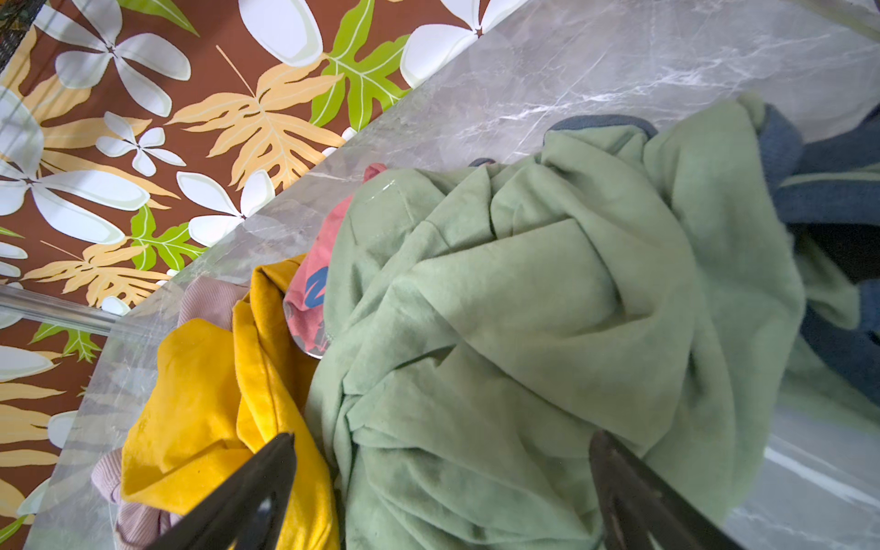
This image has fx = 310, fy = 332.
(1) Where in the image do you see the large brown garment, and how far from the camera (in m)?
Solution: This image doesn't seem to have a large brown garment in it.
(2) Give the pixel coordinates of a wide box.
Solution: I don't see any wide box in this image.
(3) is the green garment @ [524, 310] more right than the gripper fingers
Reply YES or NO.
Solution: YES
